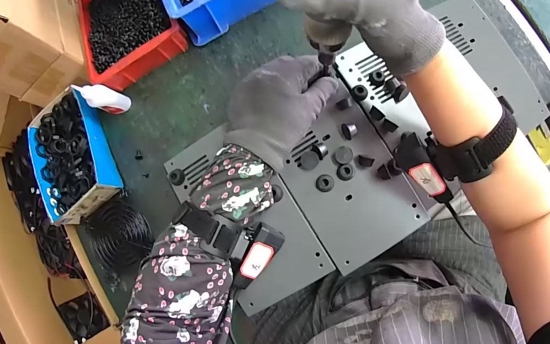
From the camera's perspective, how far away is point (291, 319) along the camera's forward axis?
459 millimetres

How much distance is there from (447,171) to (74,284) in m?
0.792

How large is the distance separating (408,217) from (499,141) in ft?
0.466

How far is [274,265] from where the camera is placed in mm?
345

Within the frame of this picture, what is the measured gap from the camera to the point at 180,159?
0.377 m

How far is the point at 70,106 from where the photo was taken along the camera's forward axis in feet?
1.276

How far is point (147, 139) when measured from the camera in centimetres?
39.5

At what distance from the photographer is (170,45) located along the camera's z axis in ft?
1.202

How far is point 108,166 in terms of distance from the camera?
0.376 metres

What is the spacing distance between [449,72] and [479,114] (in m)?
0.041

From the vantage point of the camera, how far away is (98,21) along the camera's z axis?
381mm

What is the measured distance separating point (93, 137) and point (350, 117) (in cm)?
31.1

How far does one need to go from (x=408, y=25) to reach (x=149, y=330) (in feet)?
1.010

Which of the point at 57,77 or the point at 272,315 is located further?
the point at 272,315

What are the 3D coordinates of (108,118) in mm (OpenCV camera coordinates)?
(-230, -71, 403)

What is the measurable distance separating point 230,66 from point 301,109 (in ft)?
0.432

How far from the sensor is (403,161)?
0.276 metres

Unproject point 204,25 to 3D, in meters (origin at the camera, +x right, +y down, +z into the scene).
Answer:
(-0.088, -0.175, 0.362)

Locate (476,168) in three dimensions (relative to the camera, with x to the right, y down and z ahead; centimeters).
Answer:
(15.9, -0.2, 22.5)
